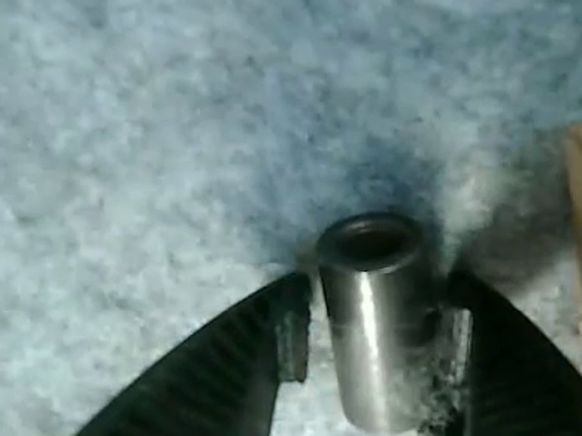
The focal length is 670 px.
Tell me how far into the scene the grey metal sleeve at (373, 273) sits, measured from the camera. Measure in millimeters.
Roughly 95 mm.
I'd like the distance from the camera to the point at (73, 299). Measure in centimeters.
Roughly 12.8 cm.
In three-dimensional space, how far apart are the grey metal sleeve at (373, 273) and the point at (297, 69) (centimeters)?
Roughly 3.2 cm.
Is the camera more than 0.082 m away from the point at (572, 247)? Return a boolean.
True
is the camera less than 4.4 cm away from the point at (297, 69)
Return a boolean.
False
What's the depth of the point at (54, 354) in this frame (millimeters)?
Roughly 135 mm.
